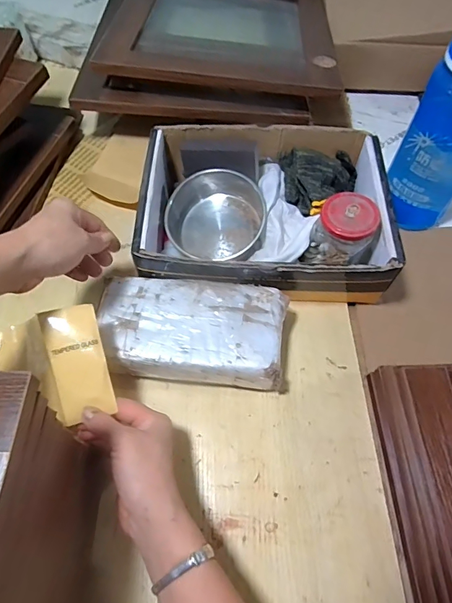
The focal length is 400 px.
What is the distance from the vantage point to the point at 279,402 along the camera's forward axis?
0.46 meters

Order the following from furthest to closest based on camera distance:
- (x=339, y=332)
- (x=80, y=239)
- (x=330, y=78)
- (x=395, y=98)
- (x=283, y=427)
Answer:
(x=395, y=98)
(x=330, y=78)
(x=339, y=332)
(x=283, y=427)
(x=80, y=239)

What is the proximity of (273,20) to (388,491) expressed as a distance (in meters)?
0.86

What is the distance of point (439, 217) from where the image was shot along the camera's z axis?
605mm

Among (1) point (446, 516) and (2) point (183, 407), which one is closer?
(1) point (446, 516)

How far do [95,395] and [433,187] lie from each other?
0.48 meters

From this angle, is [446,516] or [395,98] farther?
[395,98]

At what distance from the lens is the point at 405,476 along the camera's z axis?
40.1 centimetres

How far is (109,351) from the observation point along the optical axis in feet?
1.39

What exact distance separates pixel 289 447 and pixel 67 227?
0.32 meters

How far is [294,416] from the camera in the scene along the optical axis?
454 mm

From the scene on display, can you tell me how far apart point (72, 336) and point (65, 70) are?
0.60 metres

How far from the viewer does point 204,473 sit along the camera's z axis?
425mm

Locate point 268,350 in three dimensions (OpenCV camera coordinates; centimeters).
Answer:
(4.4, 5.2, 42.3)

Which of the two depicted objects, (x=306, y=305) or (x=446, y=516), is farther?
(x=306, y=305)

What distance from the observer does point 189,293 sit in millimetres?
456

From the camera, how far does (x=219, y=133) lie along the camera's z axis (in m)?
0.54

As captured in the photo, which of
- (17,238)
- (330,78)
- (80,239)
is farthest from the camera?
(330,78)

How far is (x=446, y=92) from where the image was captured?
17.92 inches

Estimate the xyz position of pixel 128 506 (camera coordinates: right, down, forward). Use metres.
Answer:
(-0.077, 0.162, 0.320)

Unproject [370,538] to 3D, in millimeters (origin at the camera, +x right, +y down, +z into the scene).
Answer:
(142, 233, 396)

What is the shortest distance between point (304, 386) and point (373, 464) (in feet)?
0.35

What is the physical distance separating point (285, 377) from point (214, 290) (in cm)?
13.4
